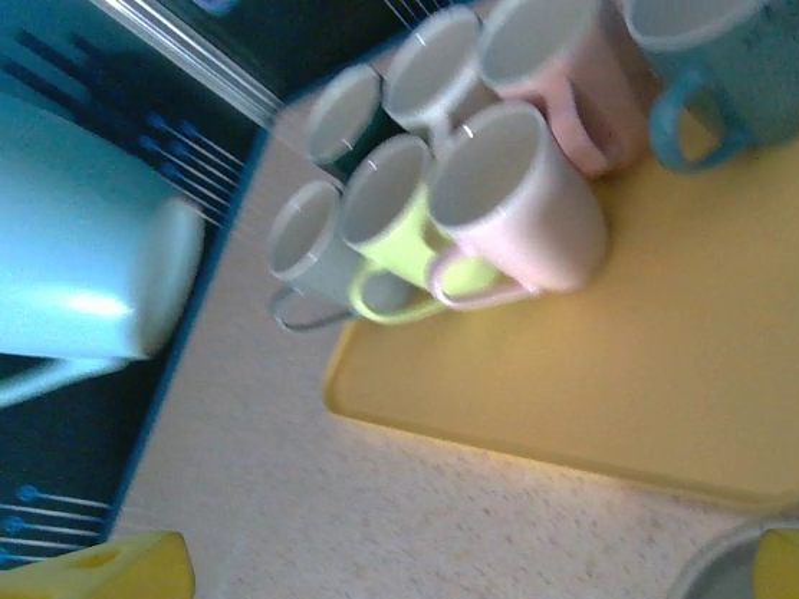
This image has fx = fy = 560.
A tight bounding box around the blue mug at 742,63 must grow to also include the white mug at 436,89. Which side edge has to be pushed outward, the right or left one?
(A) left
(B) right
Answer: A
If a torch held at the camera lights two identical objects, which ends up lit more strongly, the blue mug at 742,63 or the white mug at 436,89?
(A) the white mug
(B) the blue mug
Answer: B
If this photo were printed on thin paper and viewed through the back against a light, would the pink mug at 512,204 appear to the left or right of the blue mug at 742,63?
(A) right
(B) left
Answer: A
